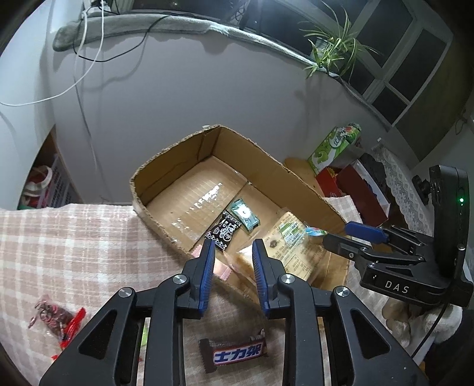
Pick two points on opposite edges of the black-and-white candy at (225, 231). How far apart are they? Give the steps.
Physical size ≈ 2.4 cm
Opposite edges: (216, 225), (232, 237)
Size in the image = √((232 - 216)² + (237 - 225)²) = 20 px
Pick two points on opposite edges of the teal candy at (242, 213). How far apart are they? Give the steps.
Physical size ≈ 4.6 cm
Opposite edges: (233, 202), (254, 228)
Size in the image = √((254 - 233)² + (228 - 202)²) = 33 px
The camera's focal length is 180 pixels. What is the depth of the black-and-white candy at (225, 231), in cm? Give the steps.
Distance = focal length · physical size / size in the image = 180 · 2.4 / 20 = 21.6 cm
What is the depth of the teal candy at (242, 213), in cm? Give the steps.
Distance = focal length · physical size / size in the image = 180 · 4.6 / 33 = 25.1 cm
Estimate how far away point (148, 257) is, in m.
0.178
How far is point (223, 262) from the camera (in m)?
0.204
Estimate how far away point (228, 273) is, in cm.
19.7
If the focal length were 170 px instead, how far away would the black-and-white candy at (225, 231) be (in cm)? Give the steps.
Distance = focal length · physical size / size in the image = 170 · 2.4 / 20 = 20.4 cm
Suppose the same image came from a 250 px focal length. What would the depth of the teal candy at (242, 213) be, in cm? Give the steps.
Distance = focal length · physical size / size in the image = 250 · 4.6 / 33 = 34.8 cm
